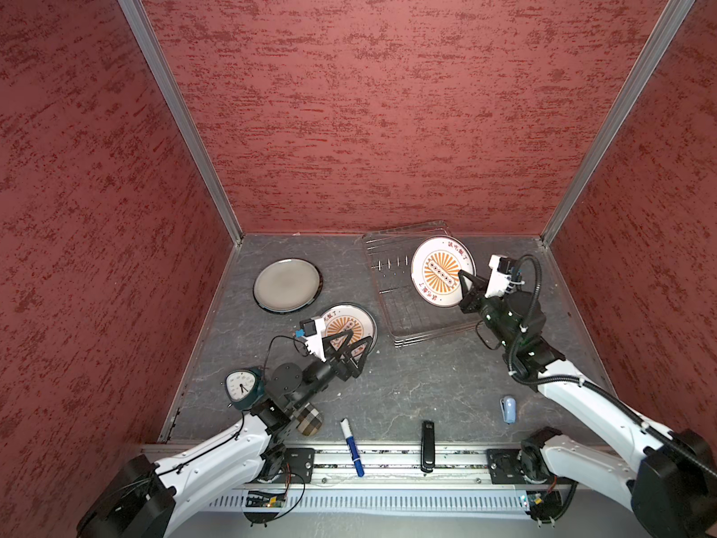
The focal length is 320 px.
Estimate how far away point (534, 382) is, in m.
0.588
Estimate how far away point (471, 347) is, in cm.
95.7
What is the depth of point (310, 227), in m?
1.258
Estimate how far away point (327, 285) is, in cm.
109.7
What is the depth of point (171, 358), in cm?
88.8
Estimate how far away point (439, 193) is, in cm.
113.0
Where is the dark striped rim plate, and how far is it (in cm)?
(284, 286), 105.5 cm
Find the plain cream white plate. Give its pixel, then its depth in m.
(285, 285), 1.057 m
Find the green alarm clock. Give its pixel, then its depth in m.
(248, 385), 0.833 m
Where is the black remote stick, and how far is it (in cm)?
(427, 429), 78.3 cm
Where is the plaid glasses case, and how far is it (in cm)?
(311, 419), 78.6 cm
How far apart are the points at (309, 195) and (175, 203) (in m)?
0.407
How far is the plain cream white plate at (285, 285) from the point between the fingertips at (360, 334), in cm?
41.2
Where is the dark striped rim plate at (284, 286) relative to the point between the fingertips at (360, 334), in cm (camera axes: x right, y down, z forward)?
-26.3, -9.4, 30.3
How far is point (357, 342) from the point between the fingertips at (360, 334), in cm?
6.5
